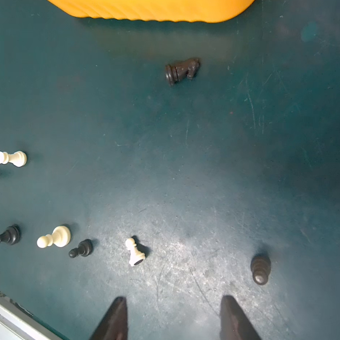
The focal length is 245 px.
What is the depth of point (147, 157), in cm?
24.9
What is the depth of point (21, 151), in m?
0.306
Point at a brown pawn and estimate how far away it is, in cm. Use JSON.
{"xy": [260, 268], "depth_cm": 19.4}
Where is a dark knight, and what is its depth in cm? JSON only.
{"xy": [182, 70], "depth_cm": 22.9}
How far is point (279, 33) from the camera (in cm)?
21.0
